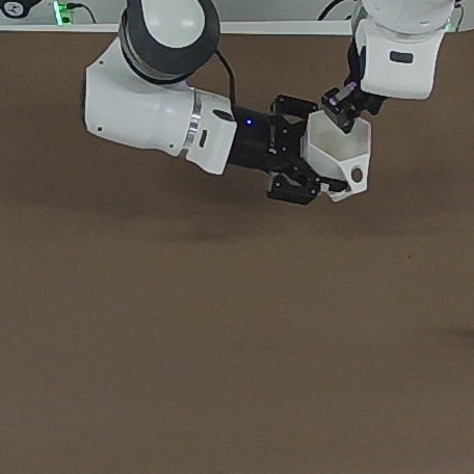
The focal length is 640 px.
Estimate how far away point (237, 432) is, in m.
0.820
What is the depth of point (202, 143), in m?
0.741
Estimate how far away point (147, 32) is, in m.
0.665
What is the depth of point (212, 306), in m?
0.918
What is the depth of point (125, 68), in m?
0.758
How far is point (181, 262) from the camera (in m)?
0.959
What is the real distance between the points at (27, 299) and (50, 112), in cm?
35.0
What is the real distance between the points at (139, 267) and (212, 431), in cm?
25.4
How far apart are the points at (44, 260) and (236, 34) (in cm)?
57.0
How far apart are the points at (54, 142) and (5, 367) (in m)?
0.379
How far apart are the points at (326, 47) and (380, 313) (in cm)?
54.0
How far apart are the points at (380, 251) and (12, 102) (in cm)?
67.6
